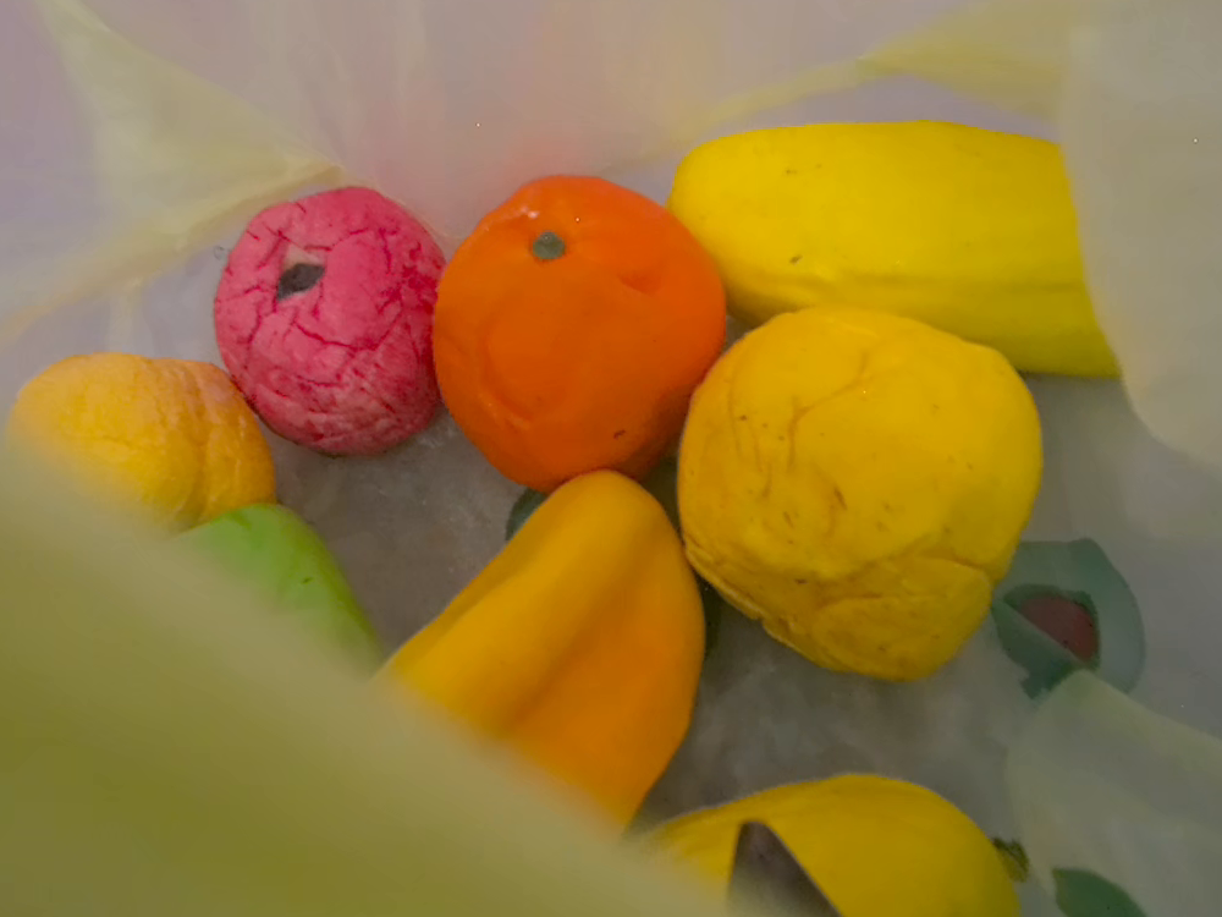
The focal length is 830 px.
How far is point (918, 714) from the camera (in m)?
0.18
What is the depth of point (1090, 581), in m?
0.19
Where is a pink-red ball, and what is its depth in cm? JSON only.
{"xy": [328, 317], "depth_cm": 21.0}
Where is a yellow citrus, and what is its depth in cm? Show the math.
Location: (852, 490)
Endpoints: (789, 646), (915, 319)
Apparent size = sqrt((915 - 789)^2 + (646 - 319)^2) = 350 px
Actual size ≈ 6.7 cm
Depth = focal length * actual size / apparent size = 830 * 6.7 / 350 = 15.9 cm
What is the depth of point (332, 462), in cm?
25.3
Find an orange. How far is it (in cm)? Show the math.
Location: (574, 333)
Endpoints: (498, 470), (644, 196)
Apparent size = sqrt((644 - 498)^2 + (470 - 196)^2) = 310 px
Actual size ≈ 7.3 cm
Depth = focal length * actual size / apparent size = 830 * 7.3 / 310 = 19.5 cm
